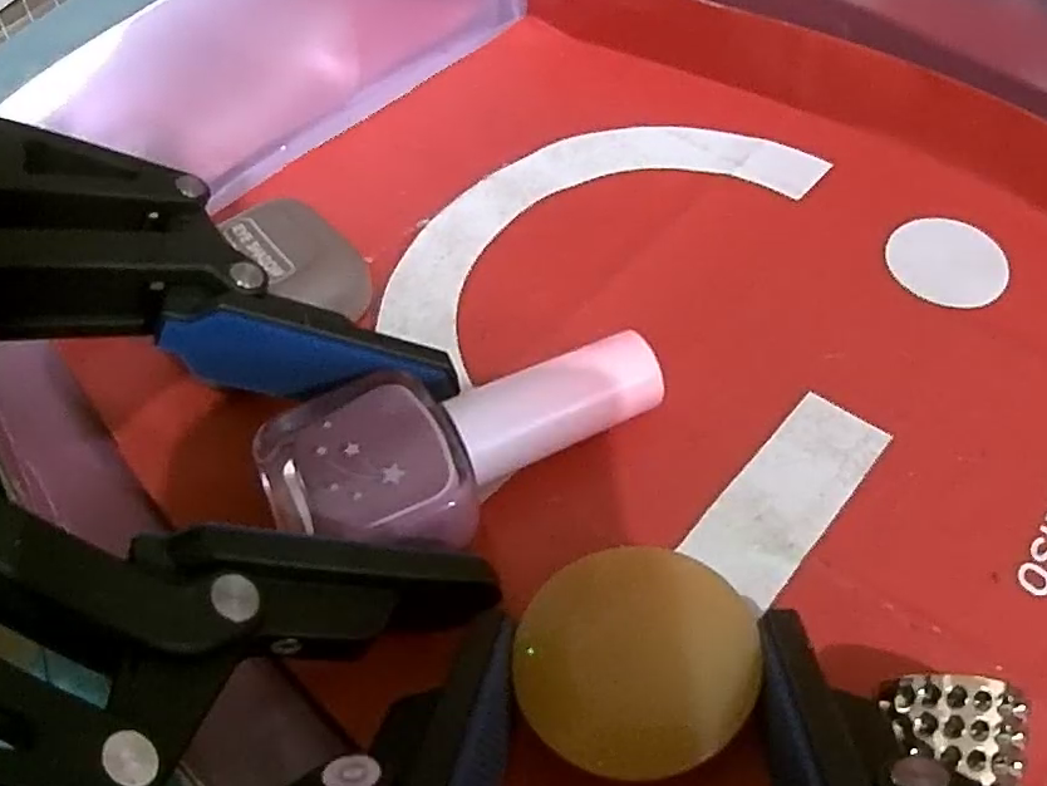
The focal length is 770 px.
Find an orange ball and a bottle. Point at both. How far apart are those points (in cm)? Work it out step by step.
Orange ball: pixel (639, 651), depth ≈ 11.1 cm
Bottle: pixel (381, 463), depth ≈ 12.8 cm
Difference across the image ≈ 5.2 cm
Depth difference = 12.8 - 11.1 = 1.7 cm
Straight-line distance = √(difference across the image² + depth difference²) = √(5.2² + 1.7²) = 5.5 cm
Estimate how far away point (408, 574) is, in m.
0.114
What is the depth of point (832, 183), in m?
0.198
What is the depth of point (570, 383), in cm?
14.4
